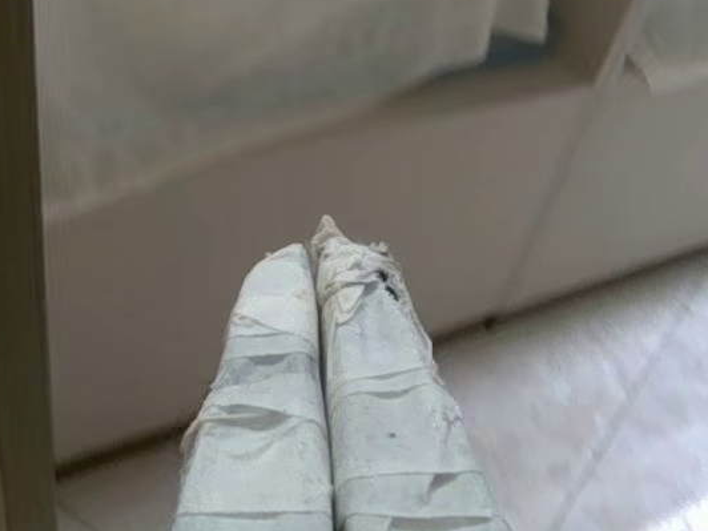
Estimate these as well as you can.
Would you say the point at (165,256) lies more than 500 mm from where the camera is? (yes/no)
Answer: yes
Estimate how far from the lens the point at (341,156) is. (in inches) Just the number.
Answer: 34
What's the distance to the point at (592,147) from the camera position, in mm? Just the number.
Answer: 1091
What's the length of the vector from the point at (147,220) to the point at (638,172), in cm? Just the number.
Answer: 71
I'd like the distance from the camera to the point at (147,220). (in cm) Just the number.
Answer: 76
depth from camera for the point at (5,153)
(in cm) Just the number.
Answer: 16
